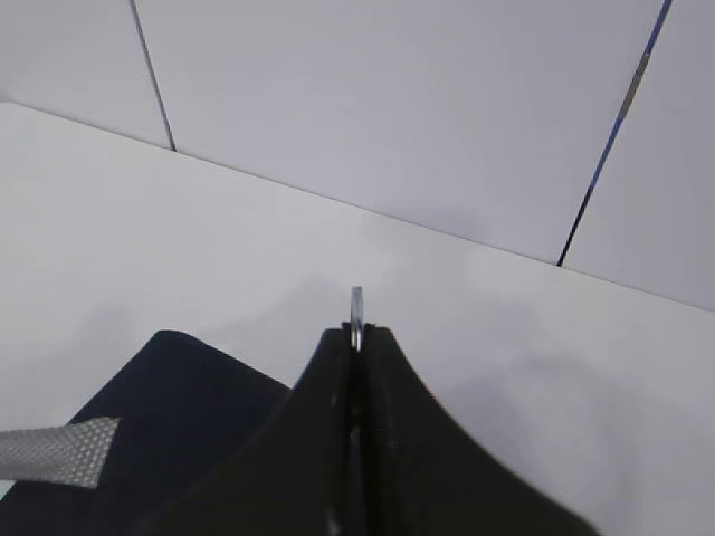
[request] Out of the point at pixel <390, 112> and point <121, 172>, which is closer in?
[reply] the point at pixel <390, 112>
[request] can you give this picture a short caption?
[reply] a dark gripper reaches out in front of pale panels with a dark item off to the left.
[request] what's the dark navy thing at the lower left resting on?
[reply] it's resting on a plain white surface.
[request] distance from camera to point <551, 26>? A rough figure will do.
[reply] 347 millimetres
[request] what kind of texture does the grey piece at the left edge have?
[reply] small bumpy, dotted texture
[request] Is point <607, 379> in front of point <346, 274>, as seen from the camera? Yes or no?
[reply] yes
